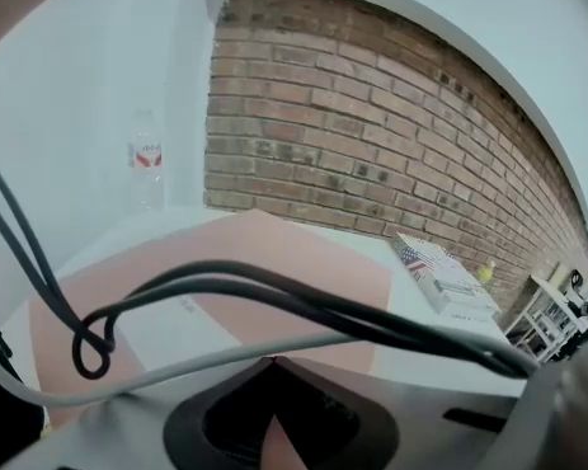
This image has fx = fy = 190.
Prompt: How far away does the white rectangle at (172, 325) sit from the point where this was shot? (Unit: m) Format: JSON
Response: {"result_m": 0.099}

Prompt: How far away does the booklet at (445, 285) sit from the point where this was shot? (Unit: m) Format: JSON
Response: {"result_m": 0.297}

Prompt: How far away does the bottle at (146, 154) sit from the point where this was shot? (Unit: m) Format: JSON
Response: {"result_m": 0.288}

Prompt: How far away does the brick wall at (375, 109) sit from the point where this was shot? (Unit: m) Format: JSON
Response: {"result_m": 0.546}

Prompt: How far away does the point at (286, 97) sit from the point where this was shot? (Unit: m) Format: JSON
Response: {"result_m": 0.518}

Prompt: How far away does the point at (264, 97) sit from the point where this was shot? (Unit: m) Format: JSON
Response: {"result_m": 0.513}

